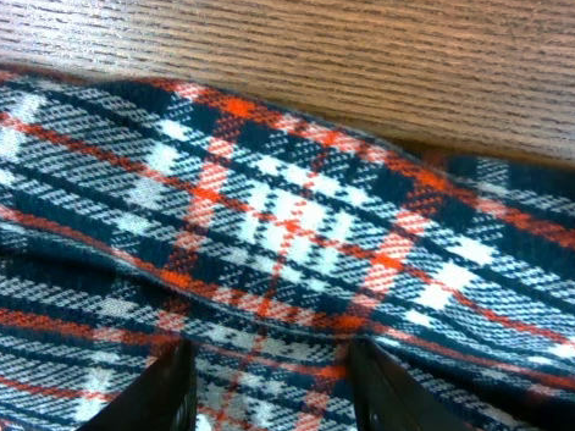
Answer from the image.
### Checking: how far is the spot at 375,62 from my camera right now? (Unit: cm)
The spot at 375,62 sits about 9.3 cm away.

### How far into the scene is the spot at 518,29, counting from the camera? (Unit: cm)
8.7 cm or so.

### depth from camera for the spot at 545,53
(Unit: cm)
Looks like 8.8 cm.

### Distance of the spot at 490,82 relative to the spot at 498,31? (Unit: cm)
About 1.1 cm apart.

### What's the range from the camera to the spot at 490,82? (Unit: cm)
It's about 9.1 cm away.

